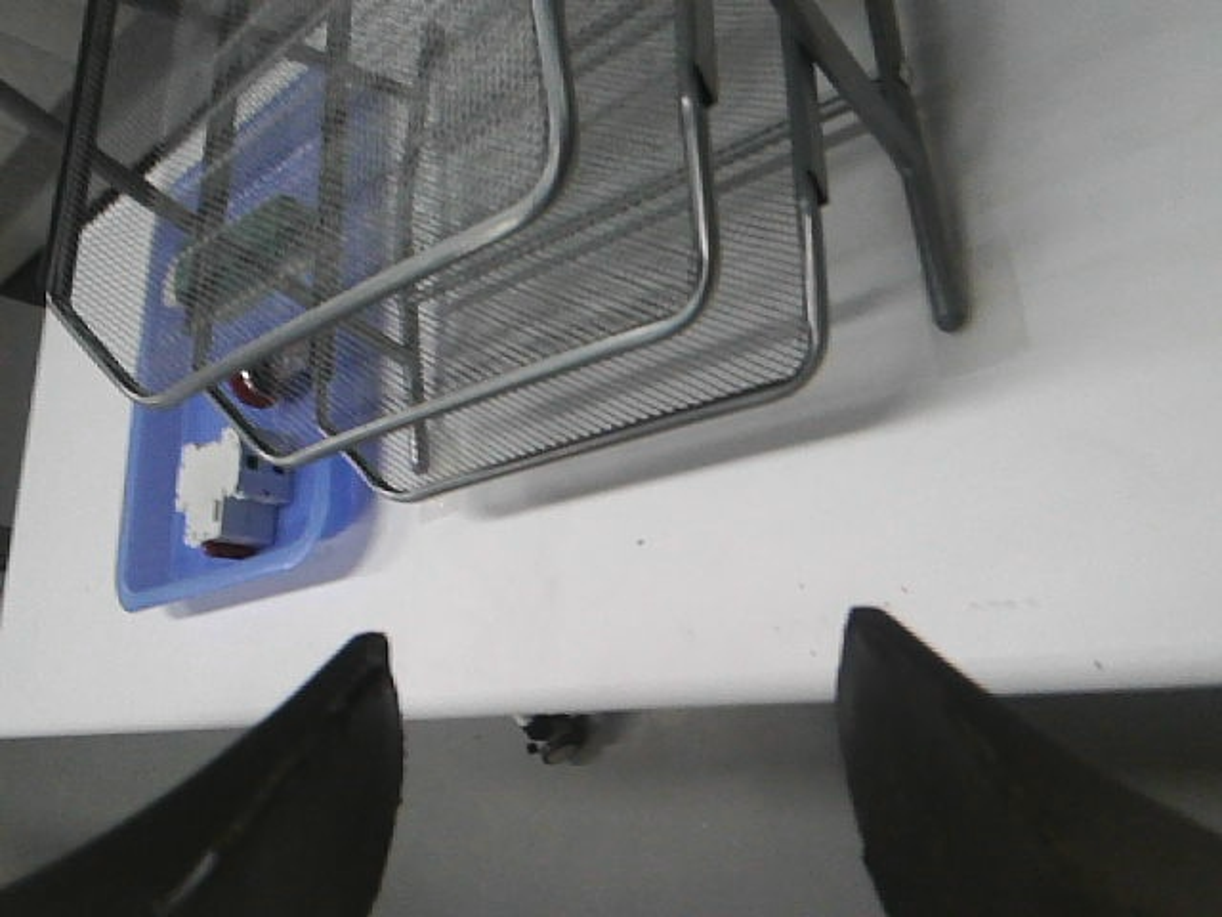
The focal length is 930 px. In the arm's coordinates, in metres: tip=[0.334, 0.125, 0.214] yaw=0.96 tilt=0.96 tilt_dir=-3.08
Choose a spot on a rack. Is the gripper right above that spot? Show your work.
Rack: at (575, 287)
Spot straight below the gripper: (1090, 718)
Offset right in the image ≈ -0.166 m
Offset up in the image ≈ 0.183 m
Image right, in the arm's axes = (cos(yaw), sin(yaw)) = (cos(0.96), sin(0.96)) = (0.574, 0.819)
Image up, in the arm's axes = (-sin(yaw), cos(yaw)) = (-0.819, 0.574)
Move = offset right × image right + offset up × image up = -0.166 × (0.574, 0.819) + 0.183 × (-0.819, 0.574) = (-0.245, -0.031) m
New position = tip + move = (0.334, 0.125) + (-0.245, -0.031) = (0.089, 0.094) m
Length of the move = √((-0.245)² + (-0.031)²) = 0.247 m
Lined up (within 0.02 m)? 0.247 ≥ 0.02, so no
